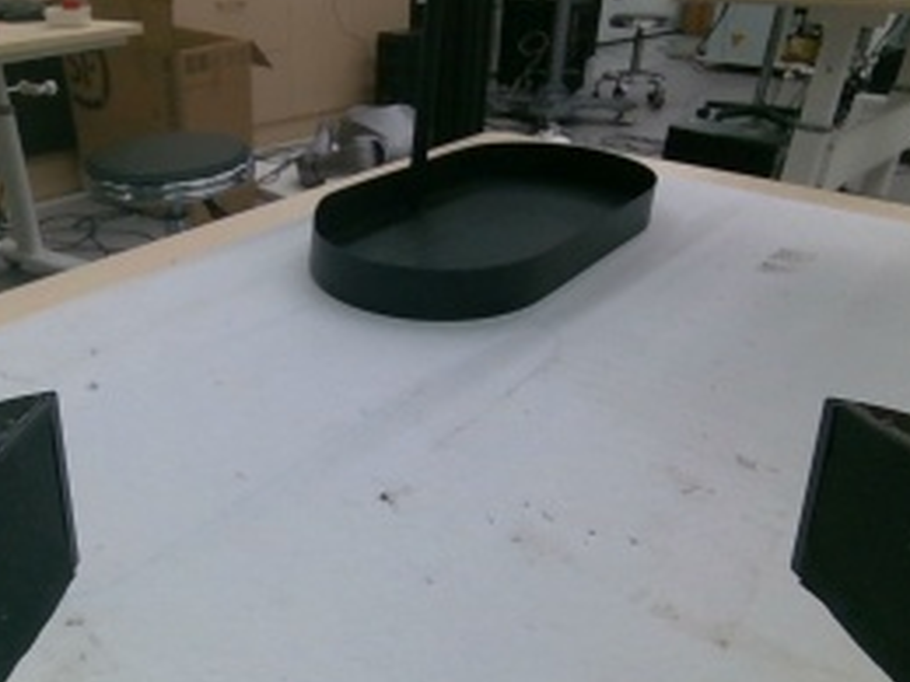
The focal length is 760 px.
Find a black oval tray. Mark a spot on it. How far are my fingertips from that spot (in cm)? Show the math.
Where the fingertips would meet: pixel (422, 434), depth ≈ 11.4 cm
Black oval tray: pixel (484, 229), depth ≈ 52.9 cm
Forward = object depth − fingertip depth = 52.9 − 11.4 = 41.5 cm
Right of the fingertips ≈ 7.9 cm
Down from the fingertips ≈ -11.5 cm
Straight-line distance = √(forward² + right² + down²) = √(41.5² + 7.9² + (-11.5)²) = 43.8 cm
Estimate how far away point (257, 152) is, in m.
3.07
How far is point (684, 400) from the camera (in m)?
0.34
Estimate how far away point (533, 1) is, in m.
3.44
